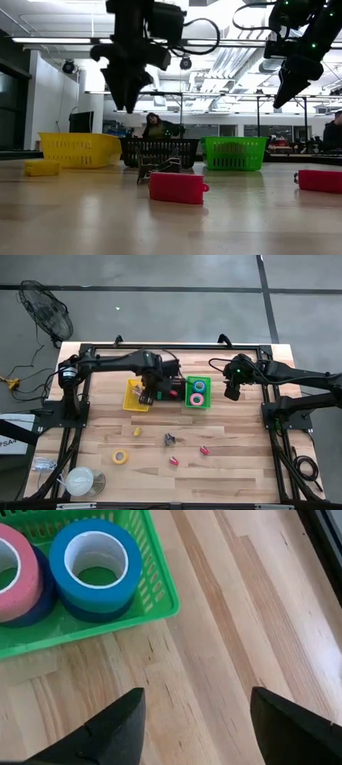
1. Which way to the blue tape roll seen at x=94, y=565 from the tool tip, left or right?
For the blue tape roll seen at x=94, y=565, it's left.
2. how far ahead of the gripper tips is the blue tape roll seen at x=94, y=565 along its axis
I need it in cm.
Approximately 14.8 centimetres.
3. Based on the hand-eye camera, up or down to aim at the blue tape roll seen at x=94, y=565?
Up, as the camera sees it.
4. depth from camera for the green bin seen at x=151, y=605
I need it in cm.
22.5 centimetres.
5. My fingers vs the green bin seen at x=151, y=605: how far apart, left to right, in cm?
That's 2.9 centimetres to the left.
